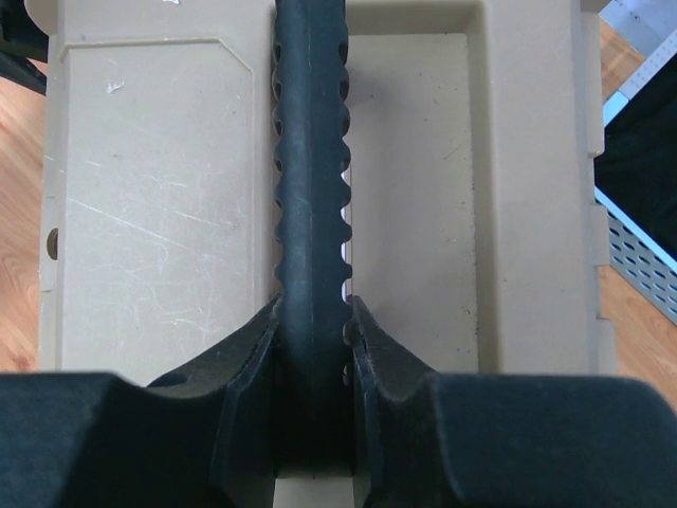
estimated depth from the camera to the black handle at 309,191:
0.113 meters.
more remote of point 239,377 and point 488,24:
Point 488,24.
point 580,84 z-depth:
0.153 meters.
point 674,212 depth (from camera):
0.270 meters.
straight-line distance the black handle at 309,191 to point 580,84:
0.117 meters.
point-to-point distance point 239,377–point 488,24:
0.160 meters.
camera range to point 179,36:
0.161 meters.
